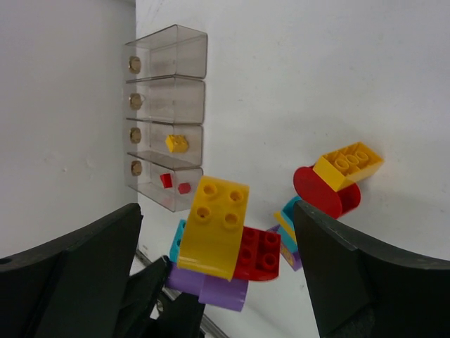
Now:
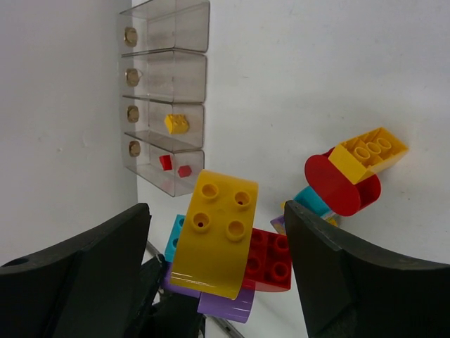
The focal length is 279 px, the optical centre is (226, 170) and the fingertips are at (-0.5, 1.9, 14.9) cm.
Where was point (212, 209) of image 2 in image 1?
[211, 204]
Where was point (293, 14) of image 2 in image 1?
[281, 45]
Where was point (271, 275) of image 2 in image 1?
[262, 264]
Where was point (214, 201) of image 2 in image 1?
[213, 198]
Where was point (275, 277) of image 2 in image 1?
[265, 265]
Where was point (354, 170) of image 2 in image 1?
[335, 179]
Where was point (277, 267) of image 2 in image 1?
[267, 258]
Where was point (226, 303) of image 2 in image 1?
[223, 293]
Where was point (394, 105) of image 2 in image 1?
[369, 123]
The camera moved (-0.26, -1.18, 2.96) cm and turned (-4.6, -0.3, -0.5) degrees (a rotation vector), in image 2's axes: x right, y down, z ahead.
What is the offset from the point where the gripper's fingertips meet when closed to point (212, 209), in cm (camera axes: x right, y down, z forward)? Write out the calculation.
In image 1: (211, 204)
Lens distortion: small
Corrected for the turn = (211, 204) rotated by (4.6, 0.3, 0.5) degrees = (212, 181)
Parallax in y = 181 - 209 = -28 px
Pixels from centre = 181 - 170 = 11 px
Depth = (focal length · move down - pixels from centre · move ahead) / parallax = (279 · (-1.18) - 11 · 2.96) / (-28) = (-329.22 - 32.56) / (-28) = -361.78 / (-28) = 12.9 cm
Right of the camera = (x - centre x) · depth / focal length = (212 - 226) · 12.9 / 279 = -0.6 cm
Down from the camera = (y - centre y) · depth / focal length = (209 - 170) · 12.9 / 279 = 1.8 cm
Offset = (right, down, depth) - fingertips = (-0.6, 1.8, 12.9) - (-0.5, 1.9, 14.9) = (-0.1, -0.1, -2.0) cm
Would the fingertips close on that exact spot? maybe
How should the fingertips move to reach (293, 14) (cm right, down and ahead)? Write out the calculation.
In image 1: (281, 45)
Lens distortion: small
Corrected for the turn = (281, 45) rotated by (4.6, 0.3, 0.5) degrees = (286, 17)
Parallax in x = 286 - 293 = -7 px, too small to triangulate
Estimated depth ≈ 31.1 cm
Right of the camera ≈ 7.6 cm
Down from the camera ≈ -17.7 cm
Offset = (right, down, depth) - fingertips = (7.6, -17.7, 31.1) - (-0.5, 1.9, 14.9) = (8.1, -19.6, 16.2) cm
Would the fingertips close on that exact spot? no
